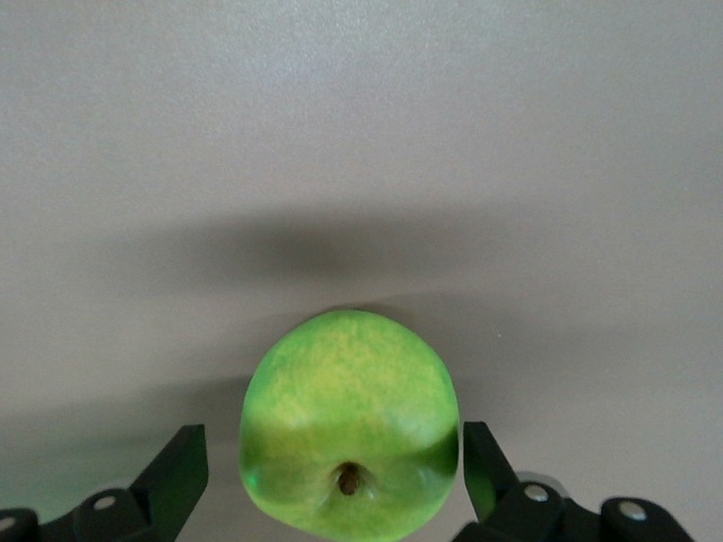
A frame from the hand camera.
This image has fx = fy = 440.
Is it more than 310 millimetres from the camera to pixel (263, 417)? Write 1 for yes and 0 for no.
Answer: 0
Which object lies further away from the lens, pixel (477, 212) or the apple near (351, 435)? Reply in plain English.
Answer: Between pixel (477, 212) and the apple near (351, 435), the more distant from the lens is pixel (477, 212).
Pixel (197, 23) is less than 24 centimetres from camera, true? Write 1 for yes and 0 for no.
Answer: 1
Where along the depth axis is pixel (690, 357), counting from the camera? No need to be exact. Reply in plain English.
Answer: Along the camera's viewing axis, pixel (690, 357) is 20 centimetres out.
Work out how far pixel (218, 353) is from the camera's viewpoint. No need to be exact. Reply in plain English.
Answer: Looking through the camera, pixel (218, 353) is about 20 centimetres away.
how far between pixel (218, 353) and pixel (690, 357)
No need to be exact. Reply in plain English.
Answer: The actual distance between pixel (218, 353) and pixel (690, 357) is close to 22 centimetres.
